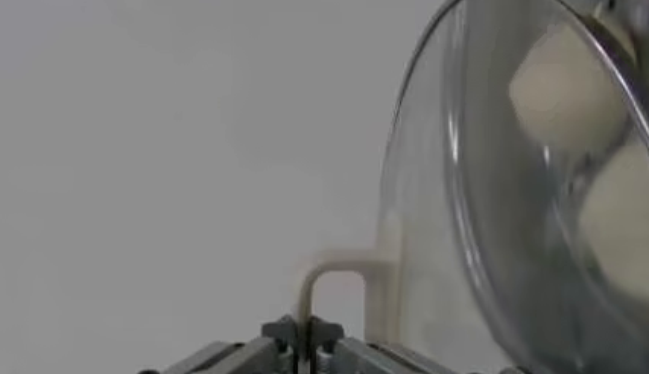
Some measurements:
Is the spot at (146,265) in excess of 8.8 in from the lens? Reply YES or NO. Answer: YES
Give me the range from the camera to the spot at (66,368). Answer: It's 19.8 in away.
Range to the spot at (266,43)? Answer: About 20.3 in from the camera.
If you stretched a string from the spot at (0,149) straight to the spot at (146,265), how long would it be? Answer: Looks like 7.9 in.
